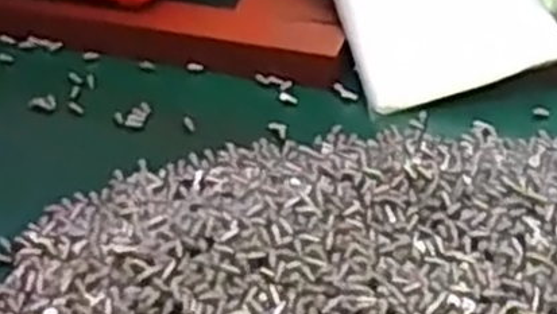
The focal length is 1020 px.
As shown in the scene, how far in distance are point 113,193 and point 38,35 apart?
7.31 inches

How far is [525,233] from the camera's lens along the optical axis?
490 millimetres

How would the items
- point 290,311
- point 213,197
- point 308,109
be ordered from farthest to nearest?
point 308,109 > point 213,197 > point 290,311

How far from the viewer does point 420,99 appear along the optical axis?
617mm

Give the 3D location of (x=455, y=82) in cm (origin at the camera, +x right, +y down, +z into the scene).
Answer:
(10.8, -4.5, 61.8)

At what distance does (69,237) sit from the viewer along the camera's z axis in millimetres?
505

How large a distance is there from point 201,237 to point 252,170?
76mm

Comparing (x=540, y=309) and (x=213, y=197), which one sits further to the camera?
(x=213, y=197)

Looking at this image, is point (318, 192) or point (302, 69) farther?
point (302, 69)

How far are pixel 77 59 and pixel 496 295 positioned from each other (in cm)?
33.1

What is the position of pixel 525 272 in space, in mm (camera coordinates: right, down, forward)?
(116, 55, 474)

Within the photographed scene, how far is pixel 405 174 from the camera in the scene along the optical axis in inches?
21.13

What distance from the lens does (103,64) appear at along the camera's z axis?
26.10 inches

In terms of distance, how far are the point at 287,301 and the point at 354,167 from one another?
10.0cm

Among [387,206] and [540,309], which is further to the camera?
[387,206]

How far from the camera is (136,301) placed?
451 millimetres

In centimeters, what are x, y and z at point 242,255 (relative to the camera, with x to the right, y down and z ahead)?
(-1.6, 4.5, 47.1)

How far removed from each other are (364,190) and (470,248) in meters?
0.062

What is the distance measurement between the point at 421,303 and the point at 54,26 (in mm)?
340

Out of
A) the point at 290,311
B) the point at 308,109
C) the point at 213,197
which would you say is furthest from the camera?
the point at 308,109

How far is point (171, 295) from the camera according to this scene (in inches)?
17.84

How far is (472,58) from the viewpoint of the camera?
0.624 meters

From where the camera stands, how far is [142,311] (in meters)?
0.448
